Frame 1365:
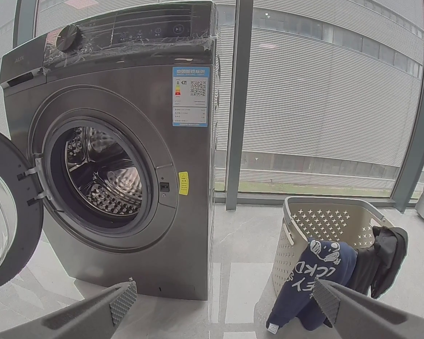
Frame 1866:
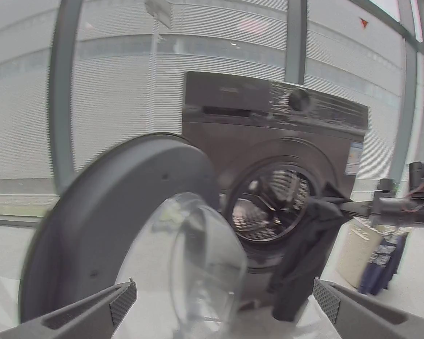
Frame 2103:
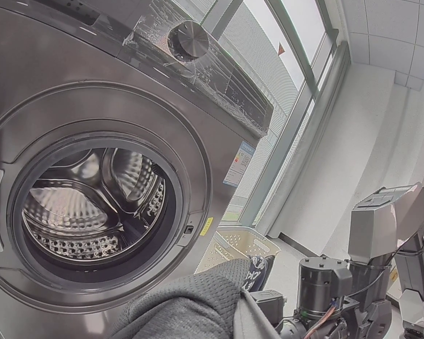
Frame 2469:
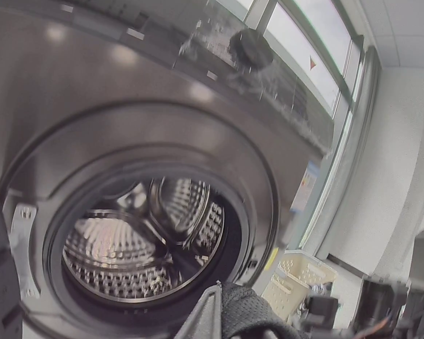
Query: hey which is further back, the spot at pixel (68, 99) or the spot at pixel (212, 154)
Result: the spot at pixel (212, 154)
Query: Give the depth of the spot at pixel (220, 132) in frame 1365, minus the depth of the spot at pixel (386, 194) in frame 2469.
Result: -56.7 centimetres
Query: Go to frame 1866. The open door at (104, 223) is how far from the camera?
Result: 14.4 centimetres
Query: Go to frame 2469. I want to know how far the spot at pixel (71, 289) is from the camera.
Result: 20.2 centimetres
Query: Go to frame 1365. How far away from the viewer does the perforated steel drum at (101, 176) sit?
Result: 55.1 centimetres
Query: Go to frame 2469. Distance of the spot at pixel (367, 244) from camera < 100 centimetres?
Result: nope
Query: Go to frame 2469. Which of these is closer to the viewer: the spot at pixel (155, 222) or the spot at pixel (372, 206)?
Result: the spot at pixel (155, 222)
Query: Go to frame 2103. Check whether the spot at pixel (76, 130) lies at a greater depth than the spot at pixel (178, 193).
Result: nope
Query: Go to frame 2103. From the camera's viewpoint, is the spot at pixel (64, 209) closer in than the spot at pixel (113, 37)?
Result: nope
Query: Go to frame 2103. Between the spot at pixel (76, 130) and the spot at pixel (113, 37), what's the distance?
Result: 12.9 centimetres
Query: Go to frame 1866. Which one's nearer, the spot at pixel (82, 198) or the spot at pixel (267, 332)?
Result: the spot at pixel (82, 198)
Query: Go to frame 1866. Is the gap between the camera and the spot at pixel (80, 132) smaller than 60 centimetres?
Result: nope
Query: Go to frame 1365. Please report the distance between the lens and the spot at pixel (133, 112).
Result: 35.8 centimetres
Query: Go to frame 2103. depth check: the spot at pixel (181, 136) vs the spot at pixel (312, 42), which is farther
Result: the spot at pixel (312, 42)
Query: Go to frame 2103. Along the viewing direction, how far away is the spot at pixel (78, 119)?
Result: 22.0 centimetres
